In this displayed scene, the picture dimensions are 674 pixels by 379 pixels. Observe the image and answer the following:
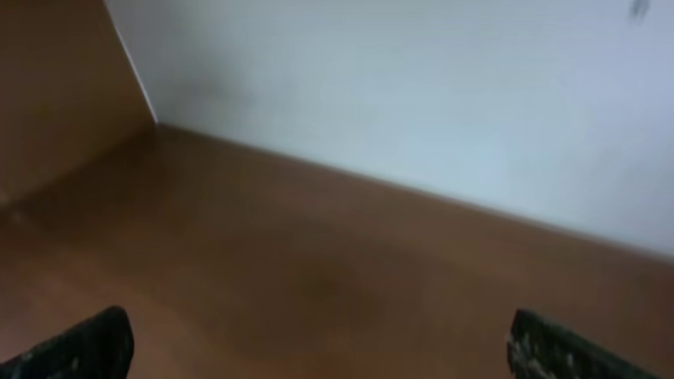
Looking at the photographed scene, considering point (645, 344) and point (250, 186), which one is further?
point (250, 186)

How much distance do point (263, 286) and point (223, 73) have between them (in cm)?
50.4

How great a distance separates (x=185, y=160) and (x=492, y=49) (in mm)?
700

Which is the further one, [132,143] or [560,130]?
[132,143]

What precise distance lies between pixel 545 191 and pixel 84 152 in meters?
1.04

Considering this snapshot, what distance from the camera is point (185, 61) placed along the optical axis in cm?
90.3

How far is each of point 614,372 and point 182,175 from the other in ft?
2.91

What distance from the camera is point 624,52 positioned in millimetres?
466

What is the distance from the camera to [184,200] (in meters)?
0.78

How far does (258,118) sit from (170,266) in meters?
0.39

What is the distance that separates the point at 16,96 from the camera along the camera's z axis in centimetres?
81.9

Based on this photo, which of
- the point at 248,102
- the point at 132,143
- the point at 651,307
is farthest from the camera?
the point at 132,143

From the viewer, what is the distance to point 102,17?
93.6 cm

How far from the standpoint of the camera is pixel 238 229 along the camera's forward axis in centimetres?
70.3

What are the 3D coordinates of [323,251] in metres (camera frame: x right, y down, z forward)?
(-0.023, 0.101, 0.641)

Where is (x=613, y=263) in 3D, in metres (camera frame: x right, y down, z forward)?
(0.399, 0.106, 0.573)

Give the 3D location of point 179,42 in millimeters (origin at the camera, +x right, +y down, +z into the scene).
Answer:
(-364, -339, 876)

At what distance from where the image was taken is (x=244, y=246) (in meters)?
0.67

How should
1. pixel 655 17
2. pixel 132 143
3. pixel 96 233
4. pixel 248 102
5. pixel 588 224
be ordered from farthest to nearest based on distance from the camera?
pixel 132 143 > pixel 248 102 > pixel 96 233 > pixel 588 224 > pixel 655 17

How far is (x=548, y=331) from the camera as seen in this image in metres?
0.08

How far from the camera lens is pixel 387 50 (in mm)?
622

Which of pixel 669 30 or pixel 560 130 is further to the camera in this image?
pixel 560 130

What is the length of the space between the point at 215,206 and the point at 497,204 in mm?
524
